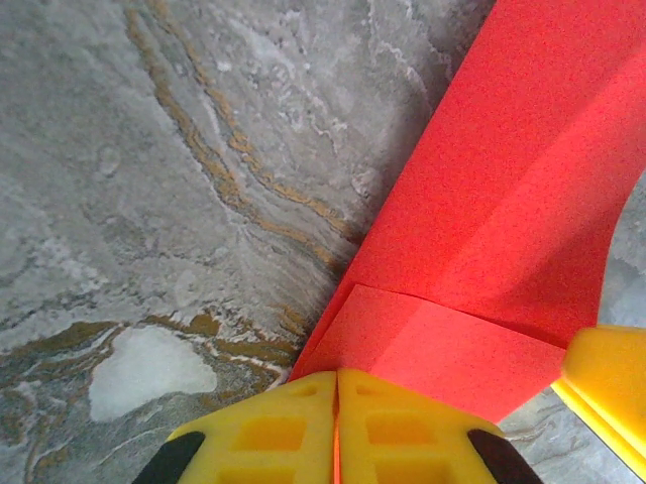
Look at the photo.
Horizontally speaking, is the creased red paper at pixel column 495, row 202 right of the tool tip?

yes

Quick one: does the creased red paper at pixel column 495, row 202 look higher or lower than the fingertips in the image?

higher

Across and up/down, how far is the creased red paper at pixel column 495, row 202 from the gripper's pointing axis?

right: 3.9 cm, up: 3.9 cm

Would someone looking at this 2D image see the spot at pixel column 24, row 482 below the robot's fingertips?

yes

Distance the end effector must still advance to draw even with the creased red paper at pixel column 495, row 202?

2.3 cm

